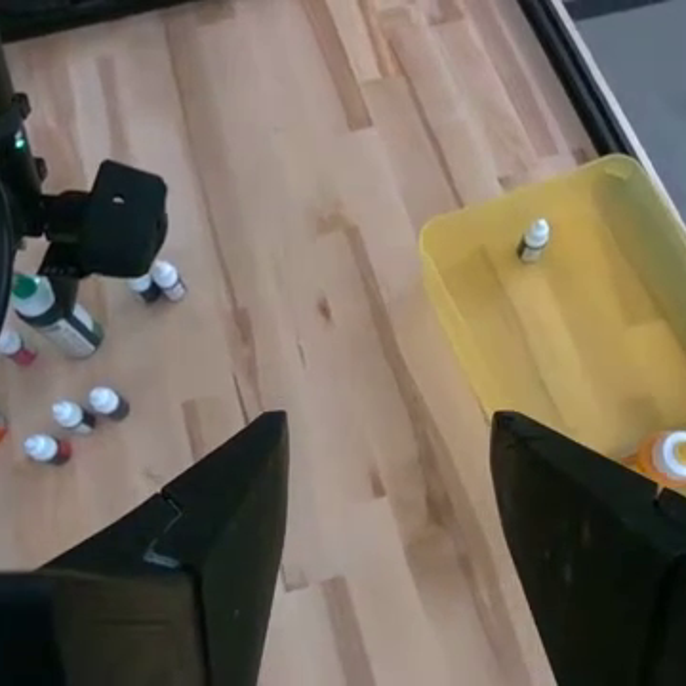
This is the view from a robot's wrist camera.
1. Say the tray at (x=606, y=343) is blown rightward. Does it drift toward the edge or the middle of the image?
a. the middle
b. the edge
b. the edge
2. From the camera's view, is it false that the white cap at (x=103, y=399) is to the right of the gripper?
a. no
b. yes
b. yes
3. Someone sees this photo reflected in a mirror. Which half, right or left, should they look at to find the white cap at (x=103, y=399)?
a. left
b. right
b. right
